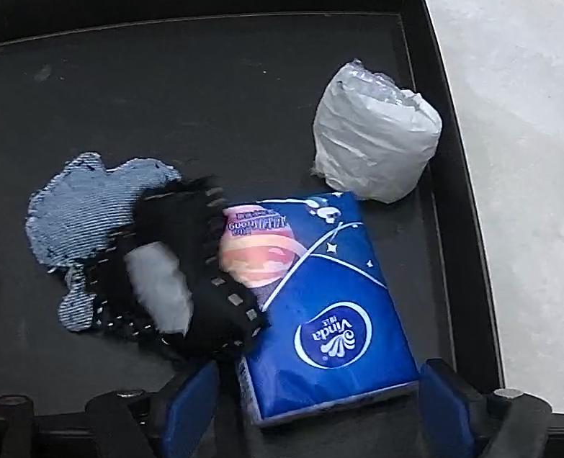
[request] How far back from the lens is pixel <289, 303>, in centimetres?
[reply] ~15.7 cm
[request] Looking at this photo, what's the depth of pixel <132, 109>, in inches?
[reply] ~9.2 in
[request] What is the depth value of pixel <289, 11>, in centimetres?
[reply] ~26.0 cm
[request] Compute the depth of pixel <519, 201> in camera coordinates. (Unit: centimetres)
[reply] ~19.9 cm
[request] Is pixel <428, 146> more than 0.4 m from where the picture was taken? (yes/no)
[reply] No
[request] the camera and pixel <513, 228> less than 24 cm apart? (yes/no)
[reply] Yes
